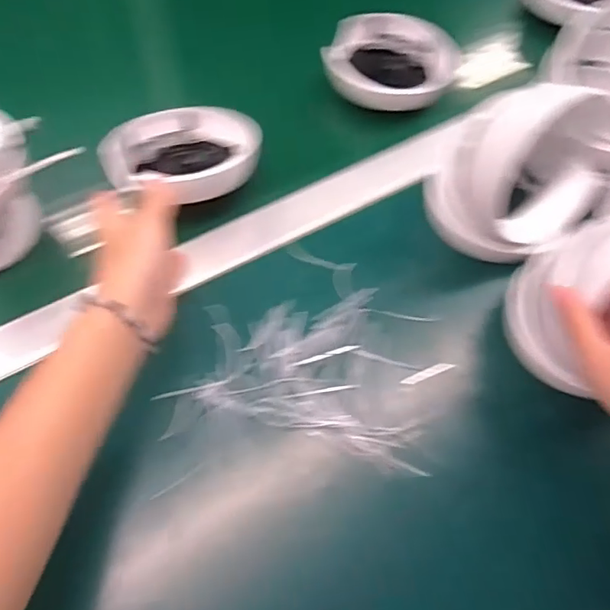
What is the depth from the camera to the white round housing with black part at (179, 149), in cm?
44.7
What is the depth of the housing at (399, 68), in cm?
52.2
